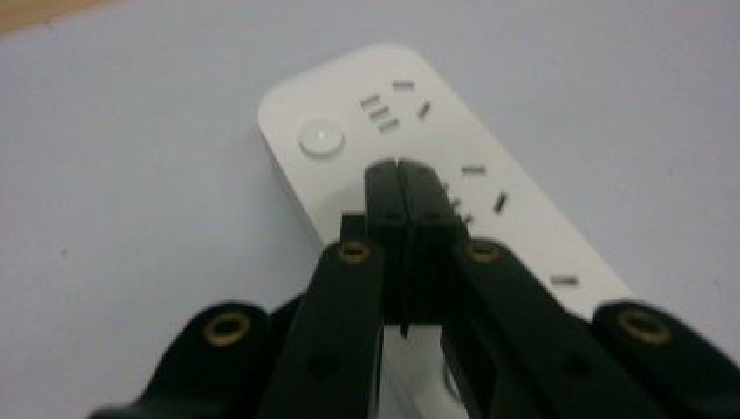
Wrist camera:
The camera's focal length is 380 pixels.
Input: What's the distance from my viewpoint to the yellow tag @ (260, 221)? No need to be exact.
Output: no yellow tag visible
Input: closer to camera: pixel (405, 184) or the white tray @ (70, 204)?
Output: not in frame
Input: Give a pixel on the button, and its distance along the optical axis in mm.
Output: (322, 138), 127 mm
